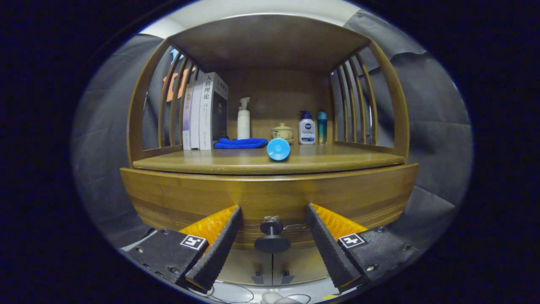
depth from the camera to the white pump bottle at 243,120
43.9 cm
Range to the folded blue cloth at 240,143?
35.8 cm
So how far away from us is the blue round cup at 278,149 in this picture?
17.9 cm
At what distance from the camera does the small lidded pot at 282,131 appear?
42.7 cm
